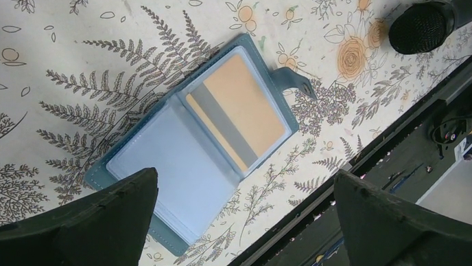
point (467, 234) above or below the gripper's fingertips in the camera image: below
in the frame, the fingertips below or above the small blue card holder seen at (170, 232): above
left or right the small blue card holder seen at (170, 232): left
